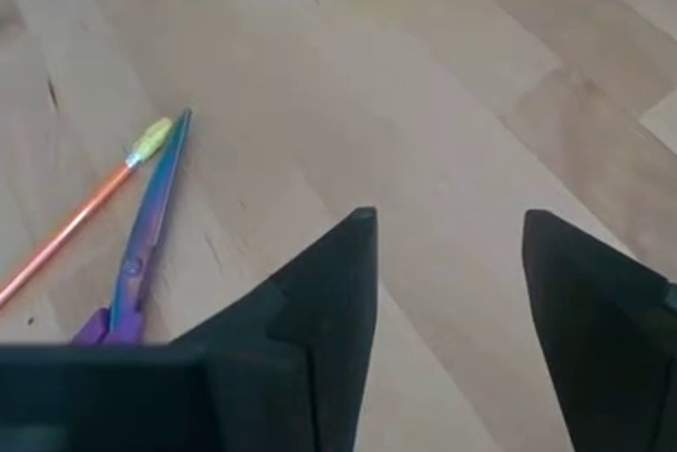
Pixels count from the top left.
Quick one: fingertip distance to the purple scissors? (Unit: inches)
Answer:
8.6
